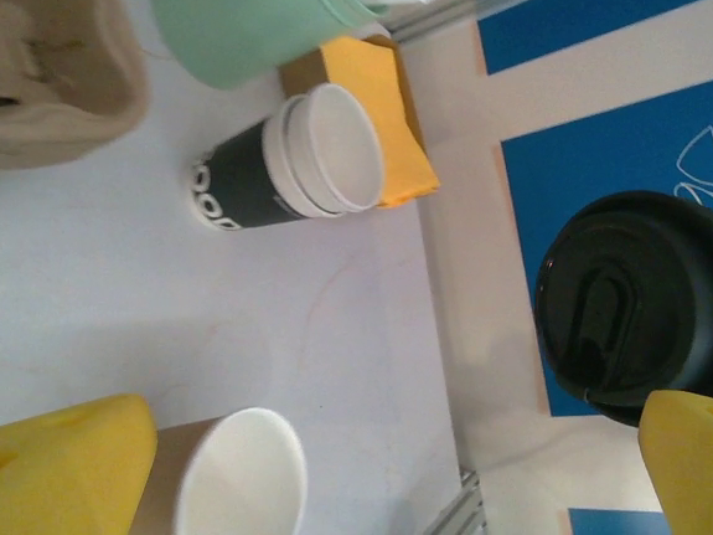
<question>If the gripper's shell got scuffed by the held lid at pixel x=642, y=305, which side, right or left in the camera's view, would the scuff most likely be on?</question>
<answer>right</answer>
<question>With x increasing to the right across the image, is the x-coordinate of the held lid at pixel x=642, y=305 less than that of the takeout coffee at pixel x=294, y=163?</question>
<answer>no</answer>
